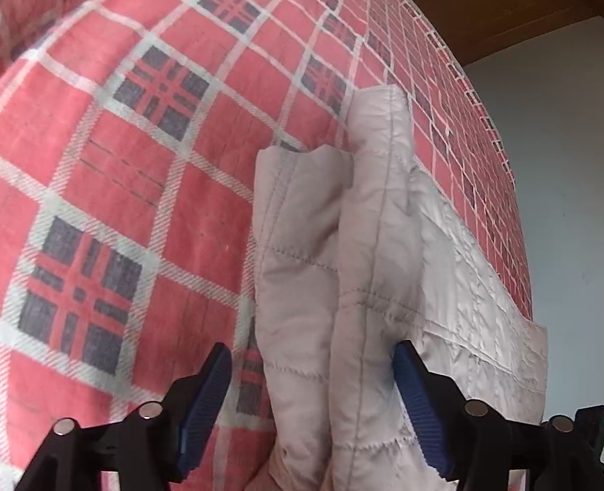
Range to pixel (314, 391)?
~10.9 cm
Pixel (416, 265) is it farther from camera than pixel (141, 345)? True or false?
true
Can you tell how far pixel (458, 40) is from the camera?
~191.7 cm
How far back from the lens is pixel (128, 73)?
~11.5 cm
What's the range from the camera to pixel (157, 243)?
~11.6 cm
